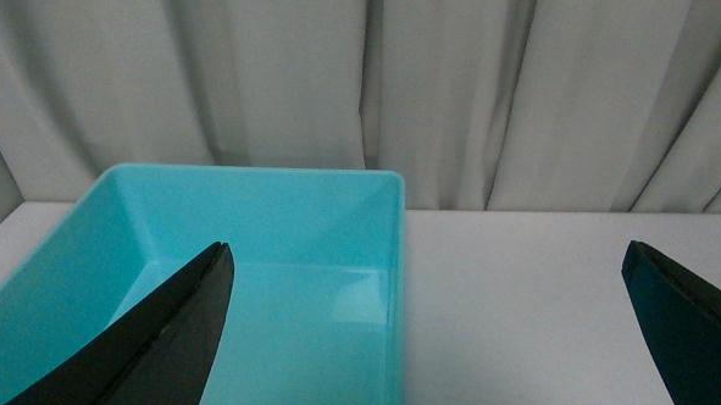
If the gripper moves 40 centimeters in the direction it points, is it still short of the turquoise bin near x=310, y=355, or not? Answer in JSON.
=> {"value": false}
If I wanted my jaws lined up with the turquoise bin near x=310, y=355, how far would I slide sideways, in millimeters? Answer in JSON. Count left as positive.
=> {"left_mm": 58}
